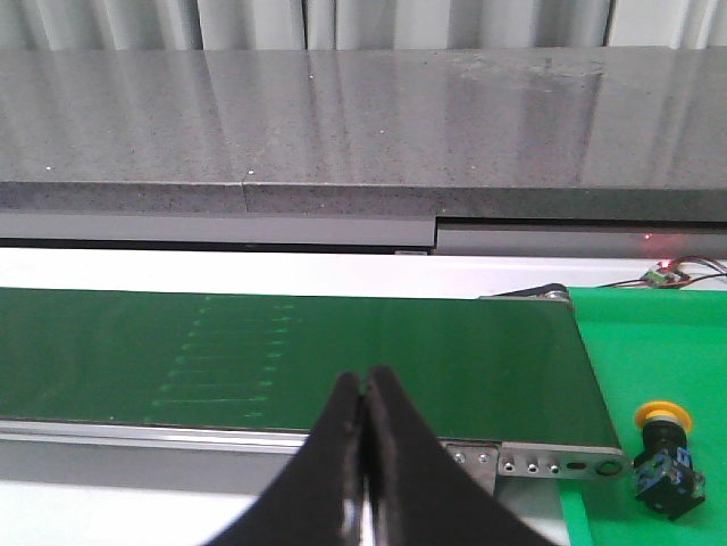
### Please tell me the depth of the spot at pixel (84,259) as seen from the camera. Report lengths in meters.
0.685 m

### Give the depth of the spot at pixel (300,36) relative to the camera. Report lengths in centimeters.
119.4 cm

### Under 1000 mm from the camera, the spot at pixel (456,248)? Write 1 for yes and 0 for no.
1

